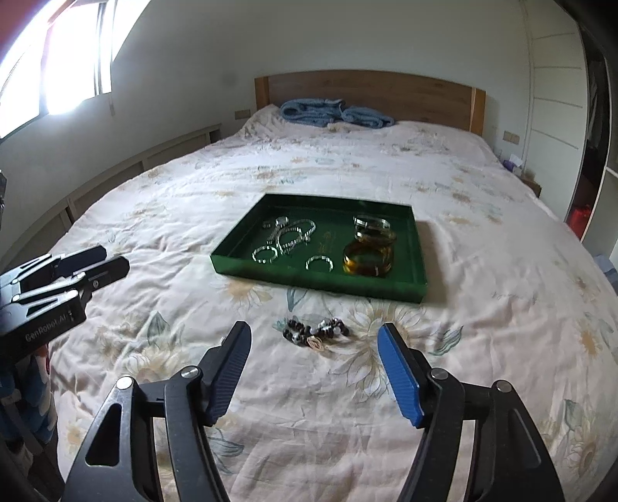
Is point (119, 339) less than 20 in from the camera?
Yes.
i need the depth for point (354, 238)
Estimated at 396 mm.
